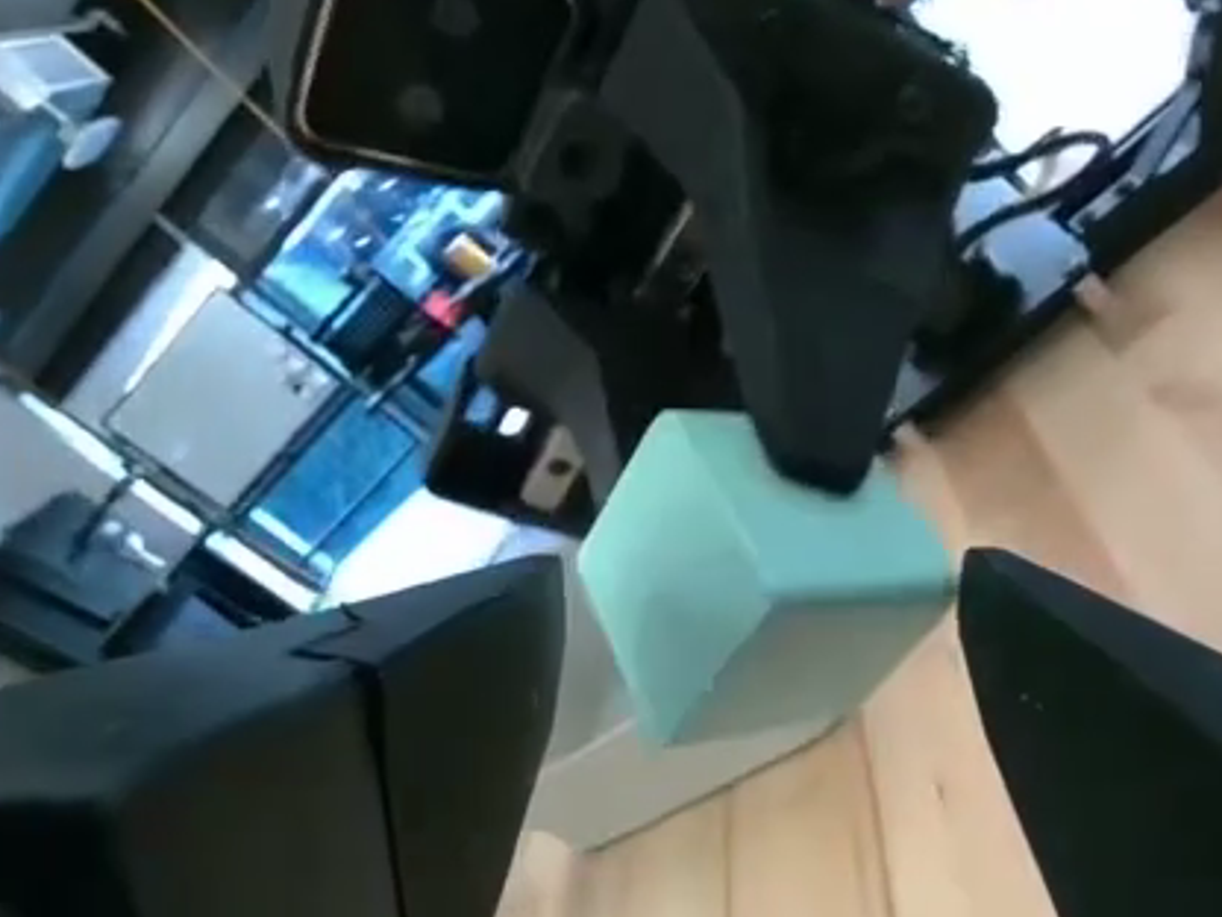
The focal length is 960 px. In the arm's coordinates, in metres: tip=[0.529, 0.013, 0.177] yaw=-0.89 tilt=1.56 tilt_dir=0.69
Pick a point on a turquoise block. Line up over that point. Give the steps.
Turquoise block: pixel (747, 583)
Going straight down, the gripper lands at: (758, 595)
Offset right in the image ≈ 0.004 m
Offset up in the image ≈ -0.010 m
Image right, in the arm's axes = (cos(yaw), sin(yaw)) = (cos(-0.89), sin(-0.89)) = (0.629, -0.777)
Image up, in the arm's axes = (-sin(yaw), cos(yaw)) = (0.777, 0.629)
Move = offset right × image right + offset up × image up = 0.004 × (0.629, -0.777) + (-0.010) × (0.777, 0.629) = (-0.005, -0.009) m
Goal = tip + move = (0.529, 0.013) + (-0.005, -0.009) = (0.524, 0.004) m
Length of the move = √((-0.005)² + (-0.009)²) = 0.010 m
Lined up before moving (within 0.02 m)? 0.010 < 0.02, so yes
